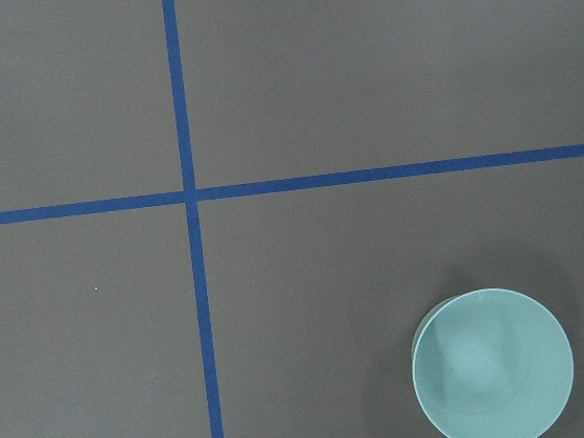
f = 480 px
how far away is the surface at [566, 269] from the camera in this shot
A rough figure will do.
Answer: Somewhere near 41 centimetres.
Not the pixel distance, the real one: how far is the surface at [566, 269] from the surface at [269, 152]? A rough figure will do.
Answer: roughly 27 centimetres
Calculate the distance from the surface at [36, 343] to the surface at [357, 42]. A rough figure will do.
Answer: I get 37 centimetres.
Estimate depth: the surface at [36, 343]. A rough figure will do.
Answer: Its depth is about 40 centimetres.
How far does the surface at [281, 210] sit from the surface at [214, 35]? A rough figure will do.
Answer: Just about 16 centimetres.
how far away is the surface at [281, 210] from the camera in this shot
A rough figure will do.
Answer: Somewhere near 41 centimetres.
What's the distance from my viewpoint to the surface at [214, 35]? A rough figure will do.
Answer: Depth: 41 centimetres.
